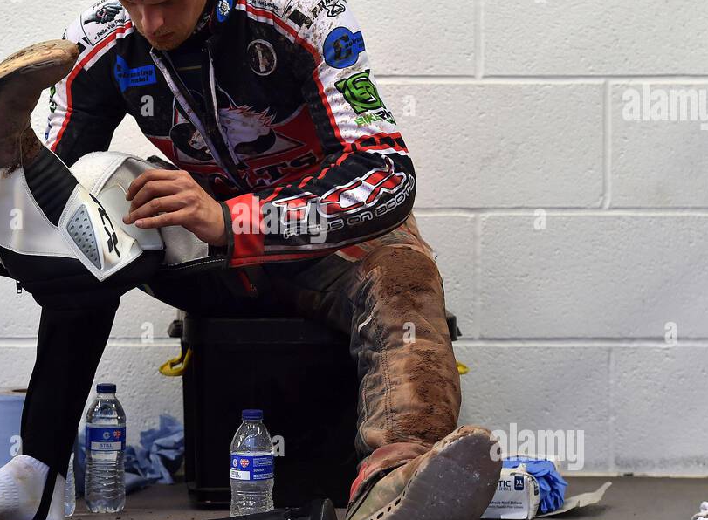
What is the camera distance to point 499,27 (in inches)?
101

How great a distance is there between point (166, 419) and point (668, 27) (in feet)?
4.65

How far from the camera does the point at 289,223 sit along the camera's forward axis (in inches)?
73.1

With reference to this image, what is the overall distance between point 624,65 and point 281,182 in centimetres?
91

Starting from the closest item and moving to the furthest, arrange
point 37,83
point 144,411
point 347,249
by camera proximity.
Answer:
1. point 37,83
2. point 347,249
3. point 144,411

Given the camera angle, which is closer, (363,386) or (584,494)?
(363,386)

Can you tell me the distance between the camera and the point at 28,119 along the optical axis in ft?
5.68

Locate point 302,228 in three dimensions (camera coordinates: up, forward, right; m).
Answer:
(0.05, 1.85, -0.08)

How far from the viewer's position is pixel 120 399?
2545mm

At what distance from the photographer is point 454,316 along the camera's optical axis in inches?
92.9

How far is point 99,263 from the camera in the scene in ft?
5.96

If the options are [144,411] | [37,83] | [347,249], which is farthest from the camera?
[144,411]

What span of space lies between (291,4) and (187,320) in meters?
0.63

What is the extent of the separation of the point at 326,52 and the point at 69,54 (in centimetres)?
48

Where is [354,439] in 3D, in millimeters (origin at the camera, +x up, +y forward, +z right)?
(-338, 2155, 0)

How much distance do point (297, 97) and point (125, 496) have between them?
0.87 metres

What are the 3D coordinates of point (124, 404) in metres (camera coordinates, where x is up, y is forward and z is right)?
(-0.33, 2.54, -0.52)

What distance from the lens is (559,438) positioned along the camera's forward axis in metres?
2.58

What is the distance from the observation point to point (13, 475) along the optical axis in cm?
184

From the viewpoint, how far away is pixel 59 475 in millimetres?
1897

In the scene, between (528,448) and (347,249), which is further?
(528,448)

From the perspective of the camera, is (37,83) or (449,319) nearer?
(37,83)

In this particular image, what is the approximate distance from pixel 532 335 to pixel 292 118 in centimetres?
83
